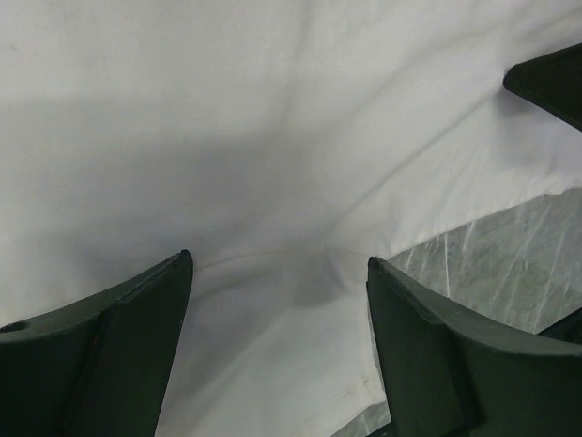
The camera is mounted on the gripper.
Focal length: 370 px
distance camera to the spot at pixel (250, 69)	15 cm.
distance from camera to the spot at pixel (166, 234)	15 cm.
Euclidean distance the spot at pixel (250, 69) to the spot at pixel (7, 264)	12 cm.
